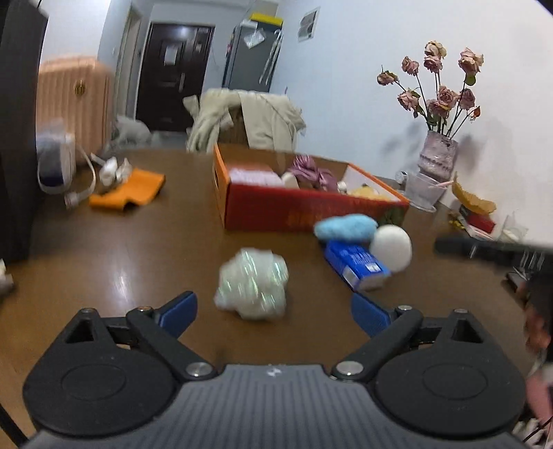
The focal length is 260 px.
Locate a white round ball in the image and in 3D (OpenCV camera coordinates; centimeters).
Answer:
[392,249], at (15.6, 2.4, 31.9)

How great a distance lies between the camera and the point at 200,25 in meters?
3.275

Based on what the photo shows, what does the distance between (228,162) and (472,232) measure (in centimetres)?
67.9

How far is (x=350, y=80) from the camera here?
1.367 metres

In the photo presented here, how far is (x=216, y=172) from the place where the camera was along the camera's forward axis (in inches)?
16.53

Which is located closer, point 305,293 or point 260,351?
point 260,351

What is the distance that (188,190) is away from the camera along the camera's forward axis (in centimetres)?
43.8

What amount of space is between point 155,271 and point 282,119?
1.112 m

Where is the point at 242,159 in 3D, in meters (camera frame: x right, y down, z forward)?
(-0.069, -0.148, 0.522)

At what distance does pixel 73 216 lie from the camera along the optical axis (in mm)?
289

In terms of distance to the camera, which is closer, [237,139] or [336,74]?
[237,139]

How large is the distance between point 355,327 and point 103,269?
0.270 m

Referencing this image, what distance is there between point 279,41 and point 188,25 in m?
2.161

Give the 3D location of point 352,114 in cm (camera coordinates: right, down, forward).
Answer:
(45.7, -68.9, 137.6)

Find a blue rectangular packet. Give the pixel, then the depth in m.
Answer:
(356, 264), 0.292 m

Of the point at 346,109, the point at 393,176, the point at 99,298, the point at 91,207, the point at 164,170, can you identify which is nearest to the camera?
the point at 99,298

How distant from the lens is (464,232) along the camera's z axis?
603 millimetres

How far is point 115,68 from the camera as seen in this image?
2278mm

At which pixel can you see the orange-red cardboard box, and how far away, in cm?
[311,211], 36.6 cm

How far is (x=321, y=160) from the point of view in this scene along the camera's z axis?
1.900ft
